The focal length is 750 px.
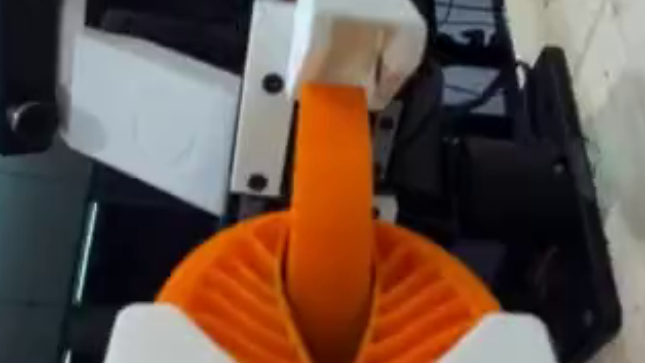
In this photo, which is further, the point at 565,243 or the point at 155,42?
the point at 565,243

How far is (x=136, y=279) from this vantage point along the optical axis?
3.580m

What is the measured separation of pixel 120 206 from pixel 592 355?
137.56 inches

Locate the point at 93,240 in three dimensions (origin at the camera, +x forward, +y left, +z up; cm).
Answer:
(362.3, 110.9, -28.8)

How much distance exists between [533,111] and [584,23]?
0.210ft

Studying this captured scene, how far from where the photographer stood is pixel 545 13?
1.726ft

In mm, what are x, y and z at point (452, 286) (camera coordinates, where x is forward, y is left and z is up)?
(144, -25, -20)

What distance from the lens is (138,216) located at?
370.6cm

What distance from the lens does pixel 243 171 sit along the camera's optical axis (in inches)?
11.19

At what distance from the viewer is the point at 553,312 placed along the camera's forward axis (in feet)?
1.441

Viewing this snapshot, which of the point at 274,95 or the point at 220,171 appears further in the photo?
the point at 220,171

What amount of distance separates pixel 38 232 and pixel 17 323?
42.5 cm

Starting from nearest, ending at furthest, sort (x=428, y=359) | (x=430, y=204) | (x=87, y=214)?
1. (x=428, y=359)
2. (x=430, y=204)
3. (x=87, y=214)

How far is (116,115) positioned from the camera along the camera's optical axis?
12.77 inches

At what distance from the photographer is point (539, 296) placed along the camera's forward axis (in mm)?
461

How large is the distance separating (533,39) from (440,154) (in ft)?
0.562

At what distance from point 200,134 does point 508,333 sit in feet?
0.668

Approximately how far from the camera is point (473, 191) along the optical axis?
0.419 metres

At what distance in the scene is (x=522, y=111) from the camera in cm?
50.7

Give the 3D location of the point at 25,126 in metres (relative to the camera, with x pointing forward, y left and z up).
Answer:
(0.329, 0.130, 0.024)

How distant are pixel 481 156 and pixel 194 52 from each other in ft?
0.576

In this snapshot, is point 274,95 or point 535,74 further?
point 535,74

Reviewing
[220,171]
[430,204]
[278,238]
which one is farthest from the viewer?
[430,204]
